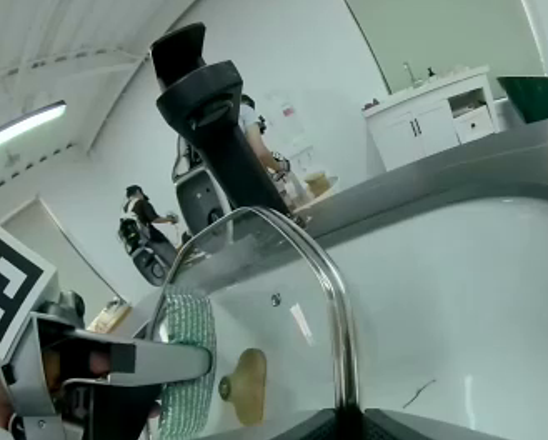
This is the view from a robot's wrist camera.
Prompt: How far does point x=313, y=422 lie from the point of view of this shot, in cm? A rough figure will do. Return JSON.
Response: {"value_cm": 8}

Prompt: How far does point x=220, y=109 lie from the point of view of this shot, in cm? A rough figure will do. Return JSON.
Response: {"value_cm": 21}

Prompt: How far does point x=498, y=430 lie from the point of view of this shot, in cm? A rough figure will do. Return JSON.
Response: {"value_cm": 8}

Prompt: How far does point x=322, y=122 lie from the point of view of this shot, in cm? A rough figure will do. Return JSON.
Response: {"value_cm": 240}

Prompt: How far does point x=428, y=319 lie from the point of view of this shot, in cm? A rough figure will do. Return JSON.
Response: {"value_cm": 15}

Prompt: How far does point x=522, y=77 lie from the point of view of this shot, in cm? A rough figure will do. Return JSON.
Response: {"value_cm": 116}

